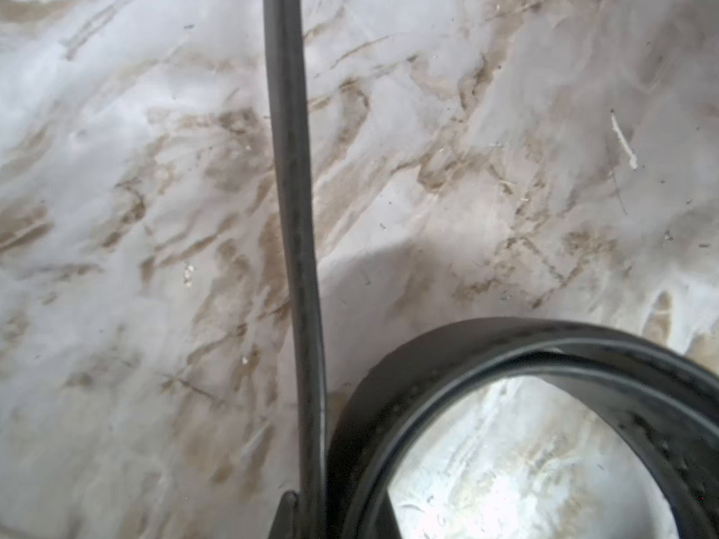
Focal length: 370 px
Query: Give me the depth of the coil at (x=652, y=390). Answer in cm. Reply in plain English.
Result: The z-distance from the camera to the coil at (x=652, y=390) is 9.7 centimeters.
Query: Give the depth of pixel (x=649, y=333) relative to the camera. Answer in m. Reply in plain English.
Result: From the lens, pixel (x=649, y=333) is about 0.125 meters away.
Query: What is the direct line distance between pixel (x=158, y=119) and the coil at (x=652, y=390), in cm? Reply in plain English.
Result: The distance from pixel (x=158, y=119) to the coil at (x=652, y=390) is 14.2 centimeters.
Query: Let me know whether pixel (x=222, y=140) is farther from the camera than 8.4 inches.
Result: Nope
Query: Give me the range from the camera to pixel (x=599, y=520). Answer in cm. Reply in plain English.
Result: The camera is separated from pixel (x=599, y=520) by 11.2 centimeters.
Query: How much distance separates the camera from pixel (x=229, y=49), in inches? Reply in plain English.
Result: The camera sees pixel (x=229, y=49) at a depth of 4.3 inches.
